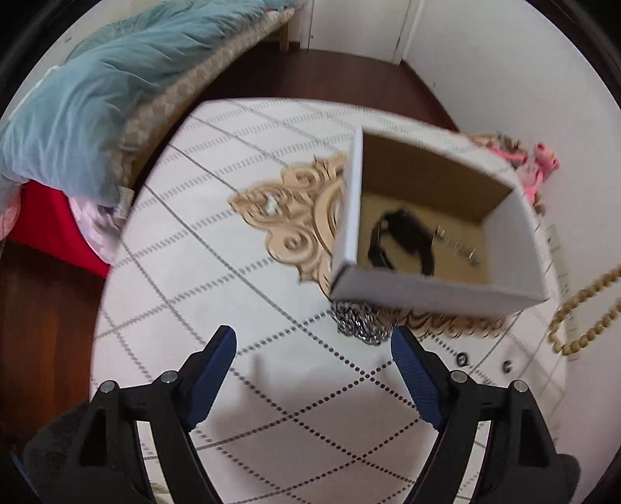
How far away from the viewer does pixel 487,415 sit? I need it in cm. It's about 5.3 cm away.
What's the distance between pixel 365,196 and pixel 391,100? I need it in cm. Around 141.3 cm, point to point.
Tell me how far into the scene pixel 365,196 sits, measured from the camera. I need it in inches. About 8.7 in.
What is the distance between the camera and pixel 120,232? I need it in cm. Close to 27.8 cm.
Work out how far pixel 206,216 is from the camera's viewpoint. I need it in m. Roughly 0.197 m from the viewpoint.
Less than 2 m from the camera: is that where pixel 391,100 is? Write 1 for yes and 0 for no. 1
